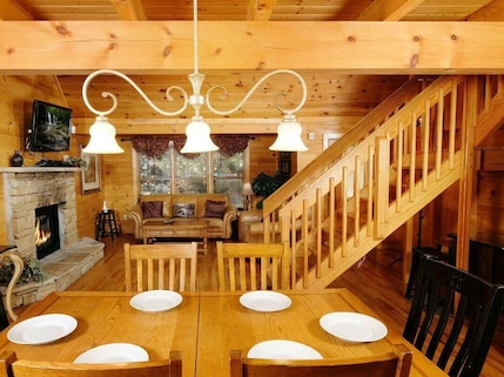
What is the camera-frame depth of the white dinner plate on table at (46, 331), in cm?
171.1
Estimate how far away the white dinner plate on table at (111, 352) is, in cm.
141.3
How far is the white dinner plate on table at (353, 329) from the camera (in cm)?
168.5
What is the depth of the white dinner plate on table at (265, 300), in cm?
201.0
